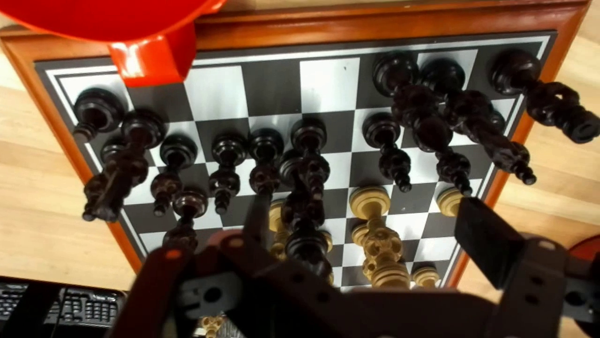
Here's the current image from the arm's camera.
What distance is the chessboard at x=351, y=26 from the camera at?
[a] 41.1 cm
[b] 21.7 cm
b
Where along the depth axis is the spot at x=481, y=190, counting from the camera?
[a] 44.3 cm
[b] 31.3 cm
b
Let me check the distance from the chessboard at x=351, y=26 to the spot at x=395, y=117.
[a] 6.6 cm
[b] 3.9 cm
a
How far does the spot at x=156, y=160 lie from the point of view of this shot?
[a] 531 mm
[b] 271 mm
b
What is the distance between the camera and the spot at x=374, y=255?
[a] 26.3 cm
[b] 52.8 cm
a
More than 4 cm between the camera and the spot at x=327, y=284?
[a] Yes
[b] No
a
